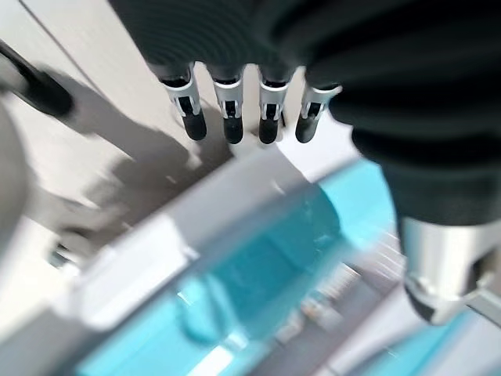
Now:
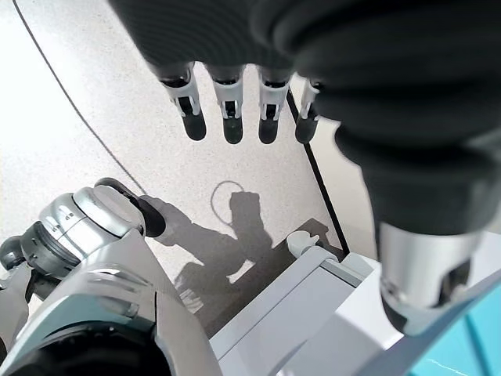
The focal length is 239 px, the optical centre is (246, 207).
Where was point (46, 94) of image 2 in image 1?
out of view
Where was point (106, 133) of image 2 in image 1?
out of view
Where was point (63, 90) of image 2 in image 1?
out of view
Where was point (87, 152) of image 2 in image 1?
out of view
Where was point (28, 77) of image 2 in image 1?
out of view
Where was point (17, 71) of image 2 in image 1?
out of view
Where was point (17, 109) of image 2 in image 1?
out of view
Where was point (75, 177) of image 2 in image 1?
out of view
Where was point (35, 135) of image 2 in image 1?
out of view
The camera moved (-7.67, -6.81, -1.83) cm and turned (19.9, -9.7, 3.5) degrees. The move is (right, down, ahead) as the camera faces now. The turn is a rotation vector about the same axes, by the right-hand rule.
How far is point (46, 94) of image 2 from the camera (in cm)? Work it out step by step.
Match in image 1: out of view, so can't triangulate
Depth: about 51.7 cm
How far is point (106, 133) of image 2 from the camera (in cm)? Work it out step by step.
Match in image 1: out of view, so can't triangulate
Depth: about 56.7 cm
